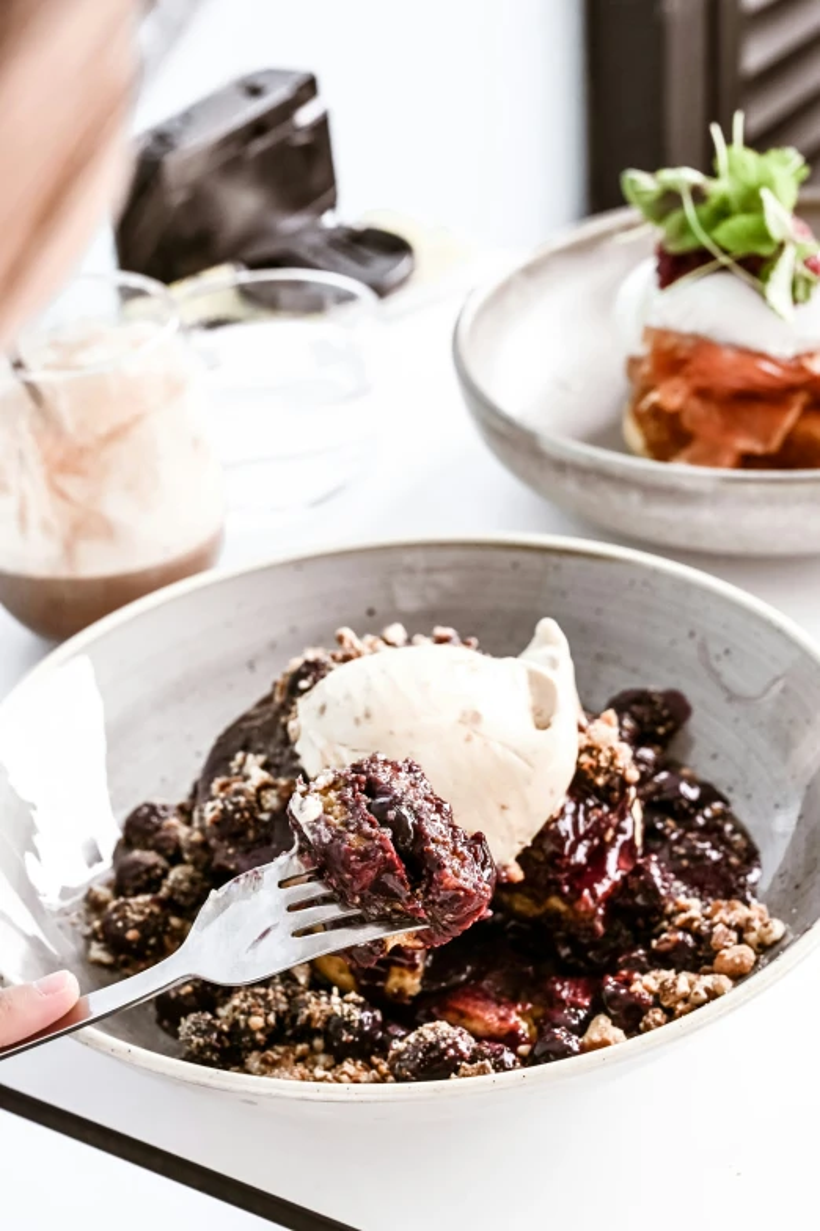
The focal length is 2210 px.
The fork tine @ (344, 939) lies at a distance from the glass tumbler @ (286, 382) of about 0.34 meters.
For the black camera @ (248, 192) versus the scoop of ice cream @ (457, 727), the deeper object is the black camera.
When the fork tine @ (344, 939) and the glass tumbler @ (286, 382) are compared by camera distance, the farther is the glass tumbler.
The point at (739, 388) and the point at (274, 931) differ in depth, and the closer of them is the point at (274, 931).
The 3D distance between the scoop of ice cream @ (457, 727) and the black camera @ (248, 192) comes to 0.41 meters.
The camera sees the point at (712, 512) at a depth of 0.62 meters.
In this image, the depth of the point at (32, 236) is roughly 0.32 meters.
